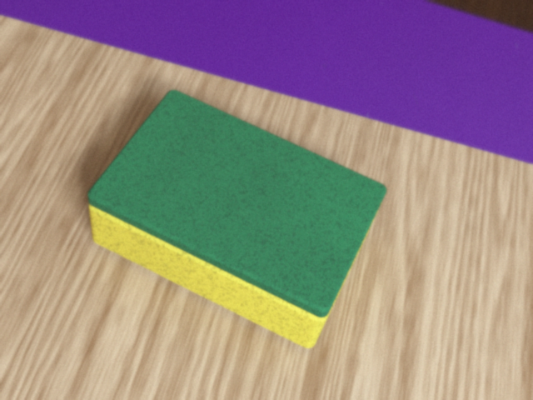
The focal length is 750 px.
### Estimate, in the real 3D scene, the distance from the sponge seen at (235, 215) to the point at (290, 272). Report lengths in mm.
28 millimeters.

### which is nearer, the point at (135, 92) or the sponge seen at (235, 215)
The sponge seen at (235, 215).

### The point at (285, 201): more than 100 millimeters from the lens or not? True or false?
True.

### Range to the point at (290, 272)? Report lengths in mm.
246 millimeters.

